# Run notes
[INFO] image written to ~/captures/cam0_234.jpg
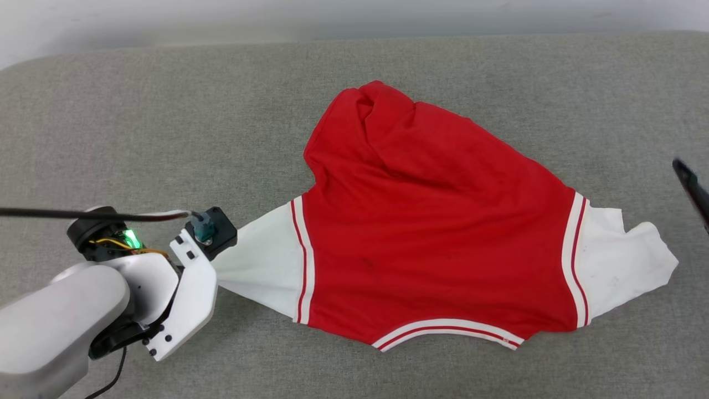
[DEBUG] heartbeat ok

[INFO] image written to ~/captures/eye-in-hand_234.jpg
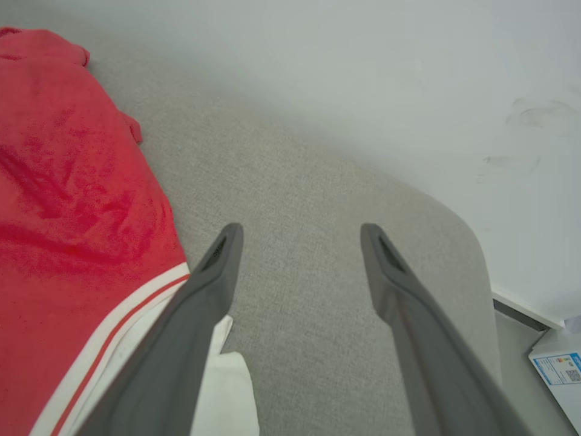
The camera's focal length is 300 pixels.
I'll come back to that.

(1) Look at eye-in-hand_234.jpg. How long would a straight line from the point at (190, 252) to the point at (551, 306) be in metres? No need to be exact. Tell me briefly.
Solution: 0.89 m
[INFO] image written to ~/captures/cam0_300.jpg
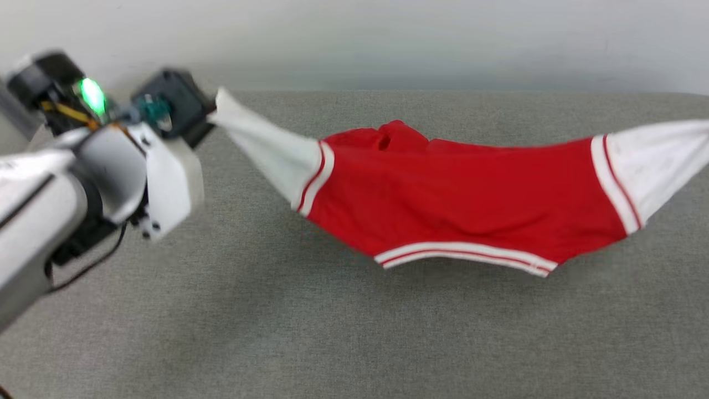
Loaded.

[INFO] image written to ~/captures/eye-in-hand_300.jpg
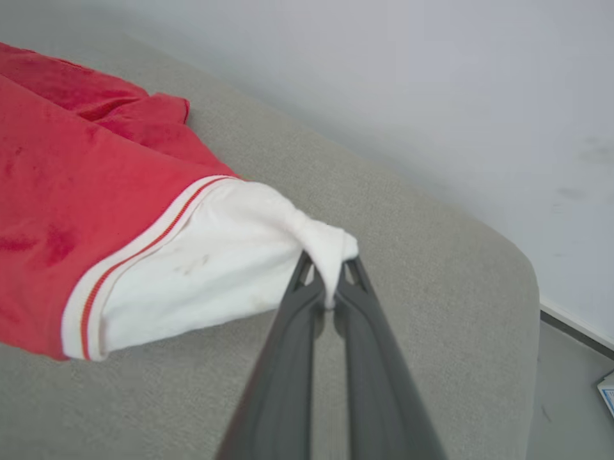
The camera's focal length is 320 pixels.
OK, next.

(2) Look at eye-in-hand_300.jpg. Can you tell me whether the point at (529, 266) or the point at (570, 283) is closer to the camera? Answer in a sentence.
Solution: That would be the point at (529, 266).
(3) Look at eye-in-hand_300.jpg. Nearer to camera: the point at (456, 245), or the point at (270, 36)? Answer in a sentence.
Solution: That's the point at (456, 245).
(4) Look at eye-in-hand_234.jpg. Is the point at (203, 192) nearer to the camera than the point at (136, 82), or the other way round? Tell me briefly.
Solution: Looks like the point at (203, 192).
